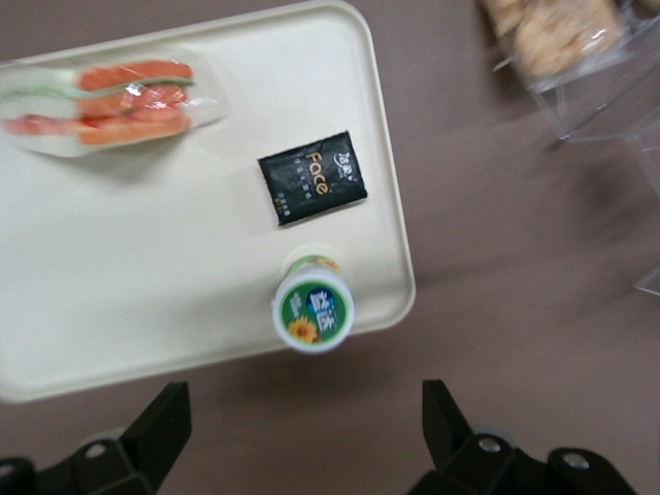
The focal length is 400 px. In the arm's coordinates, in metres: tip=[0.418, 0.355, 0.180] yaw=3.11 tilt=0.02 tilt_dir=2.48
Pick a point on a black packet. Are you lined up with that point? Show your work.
Black packet: pixel (315, 177)
Where the gripper would land: (318, 308)
Offset right in the image ≈ -0.002 m
Offset up in the image ≈ 0.085 m
Image right, in the arm's axes = (cos(yaw), sin(yaw)) = (cos(3.11), sin(3.11)) = (-1.000, 0.032)
Image up, in the arm's axes = (-sin(yaw), cos(yaw)) = (-0.032, -1.000)
Move = offset right × image right + offset up × image up = -0.002 × (-1.000, 0.032) + 0.085 × (-0.032, -1.000) = (-0.001, -0.085) m
Goal = tip + move = (0.418, 0.355) + (-0.001, -0.085) = (0.417, 0.270) m
Length of the move = √((-0.001)² + (-0.085)²) = 0.085 m
Lined up (within 0.02 m)? 0.085 ≥ 0.02, so no
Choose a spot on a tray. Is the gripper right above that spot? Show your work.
Tray: pixel (145, 255)
Where the gripper would land: (318, 308)
Offset right in the image ≈ -0.147 m
Offset up in the image ≈ 0.025 m
Image right, in the arm's axes = (cos(yaw), sin(yaw)) = (cos(3.11), sin(3.11)) = (-1.000, 0.032)
Image up, in the arm's axes = (-sin(yaw), cos(yaw)) = (-0.032, -1.000)
Move = offset right × image right + offset up × image up = -0.147 × (-1.000, 0.032) + 0.025 × (-0.032, -1.000) = (0.146, -0.030) m
Goal = tip + move = (0.418, 0.355) + (0.146, -0.030) = (0.564, 0.325) m
Length of the move = √(0.146² + (-0.030)²) = 0.149 m
Lined up (within 0.02 m)? 0.149 ≥ 0.02, so no
